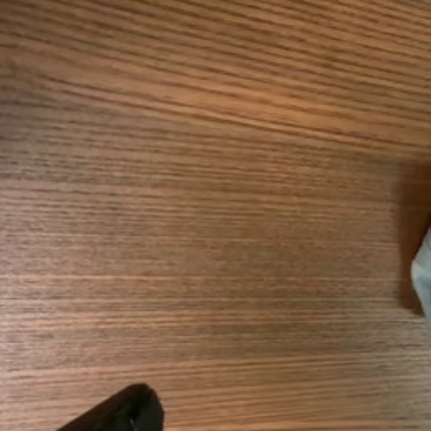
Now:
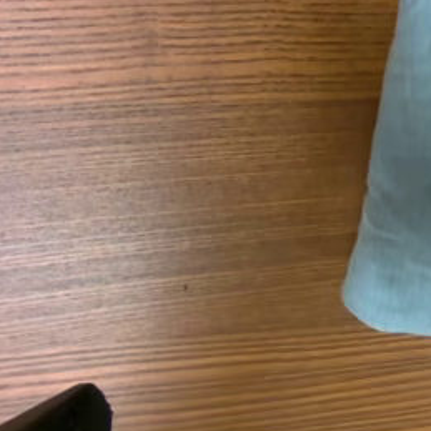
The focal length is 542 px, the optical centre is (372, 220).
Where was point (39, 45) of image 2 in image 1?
out of view
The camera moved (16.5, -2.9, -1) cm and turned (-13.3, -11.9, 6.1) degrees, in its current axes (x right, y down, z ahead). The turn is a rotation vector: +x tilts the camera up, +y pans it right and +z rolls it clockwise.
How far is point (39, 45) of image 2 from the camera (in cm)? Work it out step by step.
Match in image 1: out of view, so can't triangulate
Depth by eye ≈ 18.1 cm
